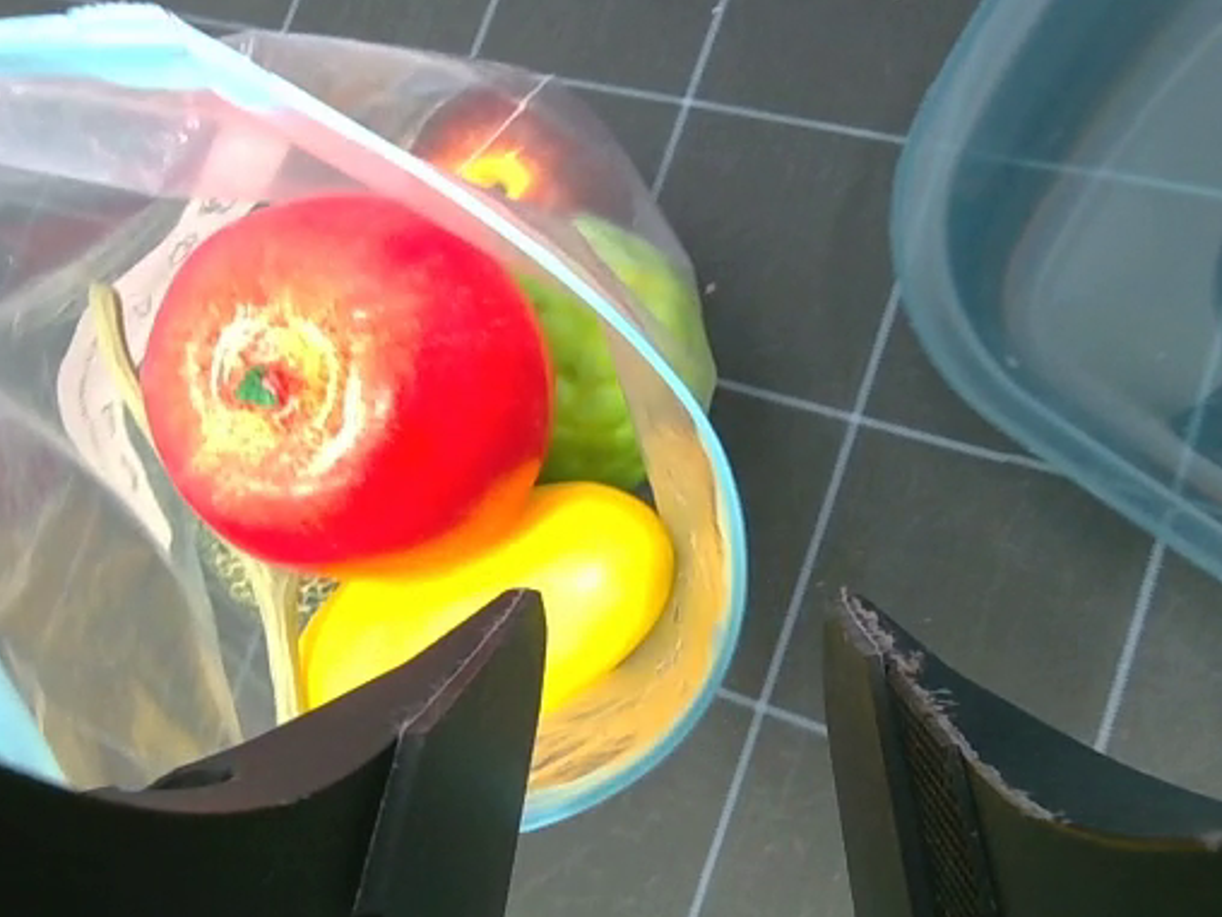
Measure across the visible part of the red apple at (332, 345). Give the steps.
True size ≈ 6.9 cm
Edges: (285, 203), (401, 550)
Apparent size = sqrt((401 - 285)^2 + (550 - 203)^2) = 366 px
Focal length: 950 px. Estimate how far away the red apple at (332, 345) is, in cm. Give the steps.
Distance = focal length * true size / apparent size = 950 * 6.9 / 366 = 17.9 cm
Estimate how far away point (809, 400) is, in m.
0.346
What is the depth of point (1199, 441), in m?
0.310
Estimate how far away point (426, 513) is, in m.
0.180
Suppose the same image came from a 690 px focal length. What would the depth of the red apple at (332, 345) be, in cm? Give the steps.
Distance = focal length * true size / apparent size = 690 * 6.9 / 366 = 13.0 cm
